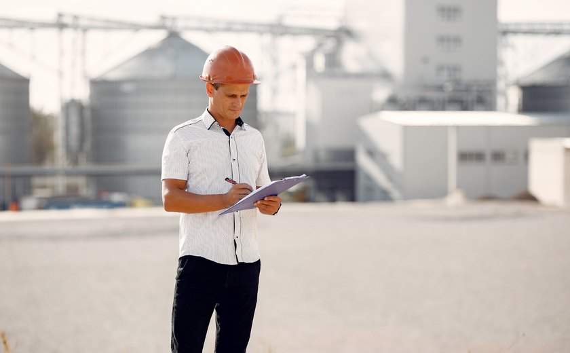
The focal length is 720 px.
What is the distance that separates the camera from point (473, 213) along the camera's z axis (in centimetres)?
2133

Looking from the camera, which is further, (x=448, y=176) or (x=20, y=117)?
(x=20, y=117)

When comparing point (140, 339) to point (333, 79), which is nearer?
point (140, 339)

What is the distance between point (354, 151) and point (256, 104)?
24.5 ft

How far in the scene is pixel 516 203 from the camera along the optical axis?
80.2 ft

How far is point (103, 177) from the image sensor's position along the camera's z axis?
4584 centimetres

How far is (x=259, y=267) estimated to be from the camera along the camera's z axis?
3668 mm

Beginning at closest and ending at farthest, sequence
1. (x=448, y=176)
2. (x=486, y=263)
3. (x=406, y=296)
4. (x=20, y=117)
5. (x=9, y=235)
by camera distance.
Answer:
1. (x=406, y=296)
2. (x=486, y=263)
3. (x=9, y=235)
4. (x=448, y=176)
5. (x=20, y=117)

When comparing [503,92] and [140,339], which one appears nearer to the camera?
[140,339]

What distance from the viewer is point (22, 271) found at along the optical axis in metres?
12.2

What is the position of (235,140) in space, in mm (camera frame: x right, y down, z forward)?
(-243, -180, 3584)

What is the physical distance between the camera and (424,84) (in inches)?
1991

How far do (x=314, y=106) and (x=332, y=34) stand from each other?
745cm

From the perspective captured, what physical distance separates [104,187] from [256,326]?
128ft

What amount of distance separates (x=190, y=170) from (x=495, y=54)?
52.6 meters

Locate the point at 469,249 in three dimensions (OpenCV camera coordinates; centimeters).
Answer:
(358, 142, 1407)

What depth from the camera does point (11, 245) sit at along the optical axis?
602 inches

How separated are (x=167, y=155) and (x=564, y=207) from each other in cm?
2237

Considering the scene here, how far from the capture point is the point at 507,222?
62.2ft

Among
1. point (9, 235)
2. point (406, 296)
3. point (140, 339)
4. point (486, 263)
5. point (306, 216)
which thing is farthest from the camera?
point (306, 216)

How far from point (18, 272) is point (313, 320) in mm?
5970

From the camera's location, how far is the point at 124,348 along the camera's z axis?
293 inches

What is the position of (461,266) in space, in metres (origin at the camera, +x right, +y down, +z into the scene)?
(2.95, 1.50, 12.07)
